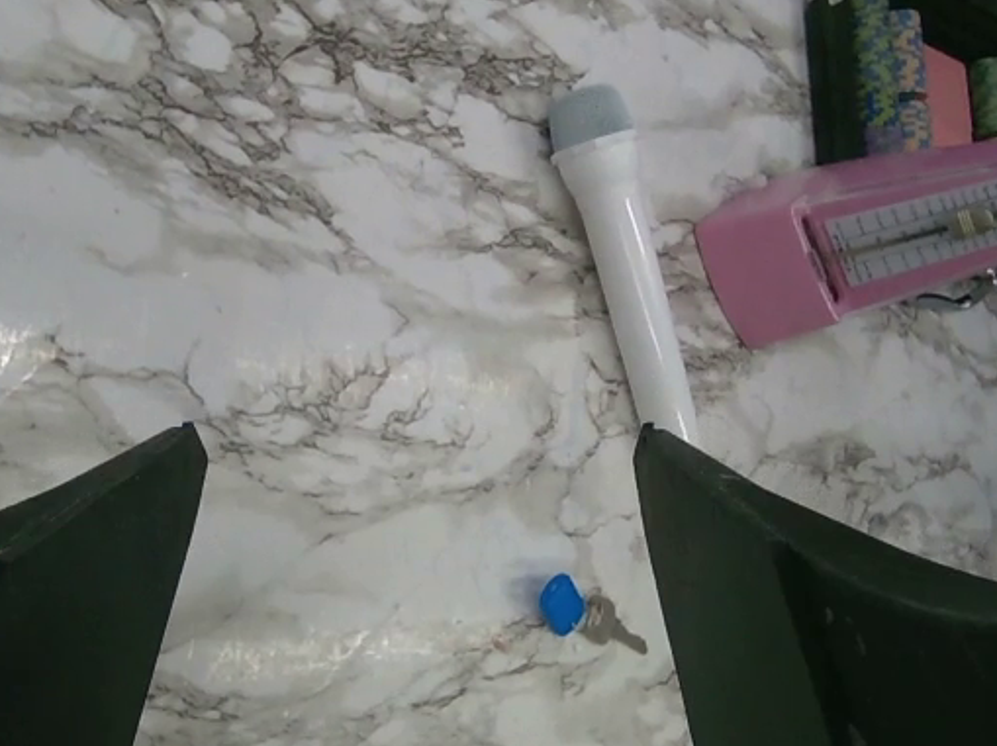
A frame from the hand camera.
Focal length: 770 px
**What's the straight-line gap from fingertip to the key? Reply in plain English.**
Distance from the fingertips to the key: 31.9 cm.

